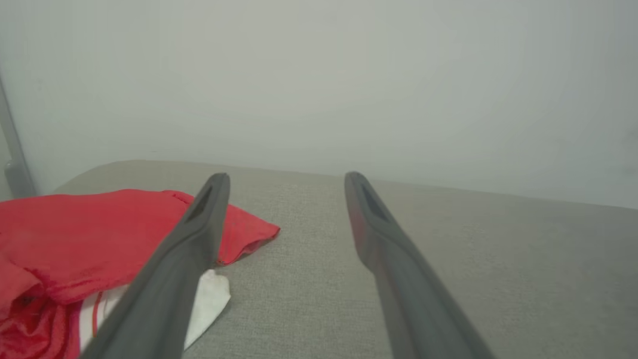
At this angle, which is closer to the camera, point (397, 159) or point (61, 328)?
point (61, 328)

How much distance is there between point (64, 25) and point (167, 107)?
254 mm

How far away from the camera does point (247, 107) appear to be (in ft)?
2.013

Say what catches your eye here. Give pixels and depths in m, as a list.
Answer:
- garment (36,241): 0.226 m

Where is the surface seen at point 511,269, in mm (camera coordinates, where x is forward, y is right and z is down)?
(341, 211, 99)

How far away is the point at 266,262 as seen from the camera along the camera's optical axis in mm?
300

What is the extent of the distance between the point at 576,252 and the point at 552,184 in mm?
414

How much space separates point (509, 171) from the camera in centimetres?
70.3

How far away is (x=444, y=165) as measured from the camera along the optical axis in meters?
0.690

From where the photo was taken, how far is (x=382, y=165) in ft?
2.247

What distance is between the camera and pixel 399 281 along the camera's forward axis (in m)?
0.068

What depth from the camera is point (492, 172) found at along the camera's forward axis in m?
0.703

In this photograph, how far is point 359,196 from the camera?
9.2cm

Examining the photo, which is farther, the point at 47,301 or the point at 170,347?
the point at 47,301

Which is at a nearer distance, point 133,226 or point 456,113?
point 133,226

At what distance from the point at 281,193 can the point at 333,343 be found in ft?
0.763

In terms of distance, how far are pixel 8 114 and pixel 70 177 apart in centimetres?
19.4

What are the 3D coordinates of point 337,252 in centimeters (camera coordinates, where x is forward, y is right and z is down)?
(32.7, 2.0, 7.9)
